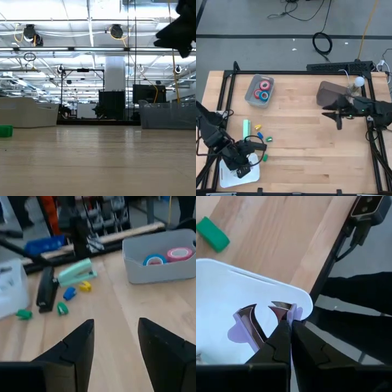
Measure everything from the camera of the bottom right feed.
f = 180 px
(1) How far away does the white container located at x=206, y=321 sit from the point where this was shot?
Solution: 207 millimeters
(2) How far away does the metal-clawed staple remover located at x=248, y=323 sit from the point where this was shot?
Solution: 129 millimeters
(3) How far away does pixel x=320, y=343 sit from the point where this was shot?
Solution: 75 millimeters
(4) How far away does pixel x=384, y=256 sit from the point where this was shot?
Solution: 1819 millimeters
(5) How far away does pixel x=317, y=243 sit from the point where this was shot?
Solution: 290 millimeters
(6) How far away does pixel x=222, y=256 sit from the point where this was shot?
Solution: 207 millimeters
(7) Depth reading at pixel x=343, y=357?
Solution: 66 millimeters
